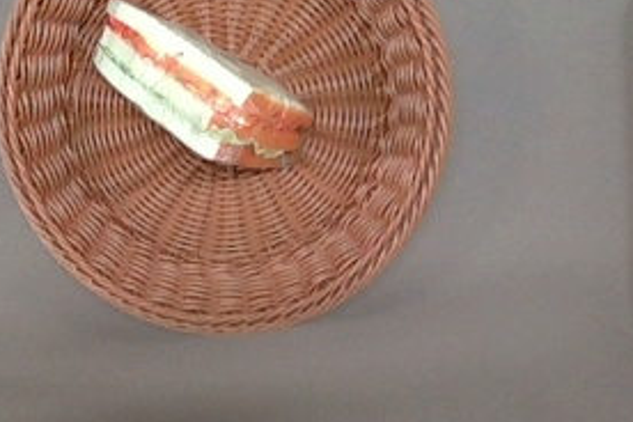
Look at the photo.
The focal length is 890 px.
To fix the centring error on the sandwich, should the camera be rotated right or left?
left
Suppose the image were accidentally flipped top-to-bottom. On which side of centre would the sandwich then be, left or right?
left
